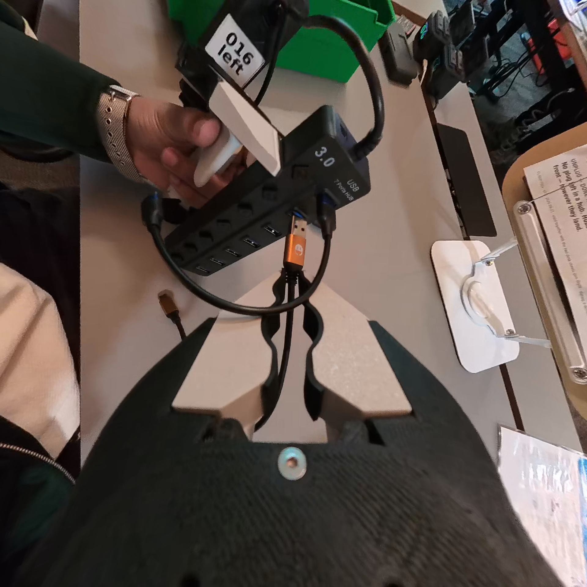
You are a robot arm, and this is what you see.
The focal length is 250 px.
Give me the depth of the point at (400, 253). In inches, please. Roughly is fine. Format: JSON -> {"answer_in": 16}
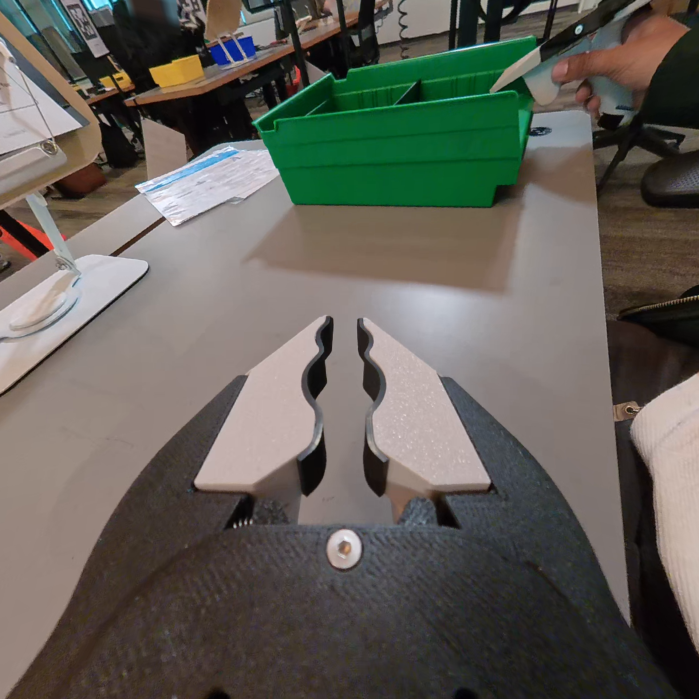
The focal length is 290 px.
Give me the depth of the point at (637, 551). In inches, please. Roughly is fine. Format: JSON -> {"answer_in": 7}
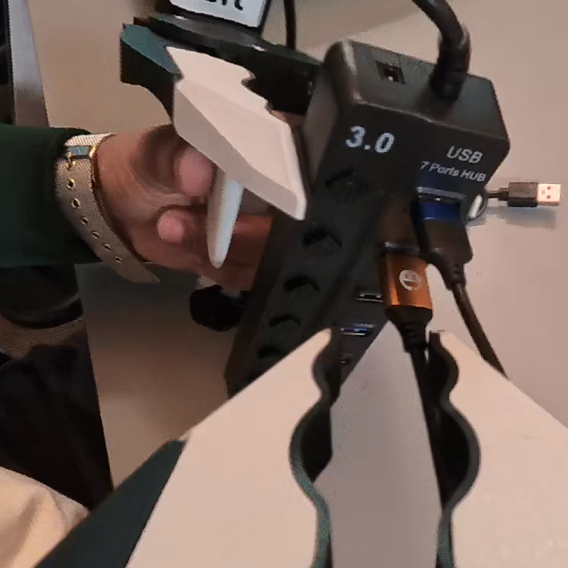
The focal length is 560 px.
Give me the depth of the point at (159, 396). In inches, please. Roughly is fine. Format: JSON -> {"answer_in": 12}
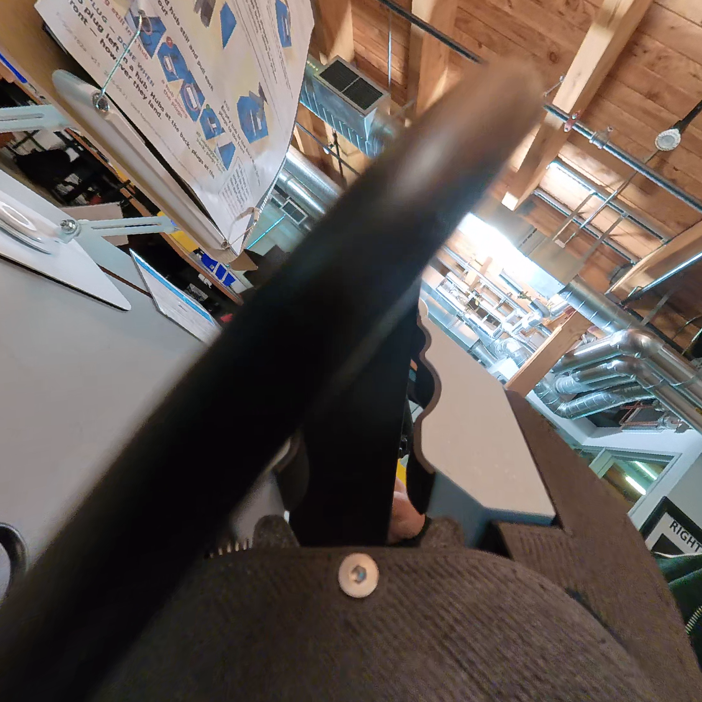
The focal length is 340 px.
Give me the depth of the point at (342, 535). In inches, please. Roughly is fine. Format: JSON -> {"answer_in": 5}
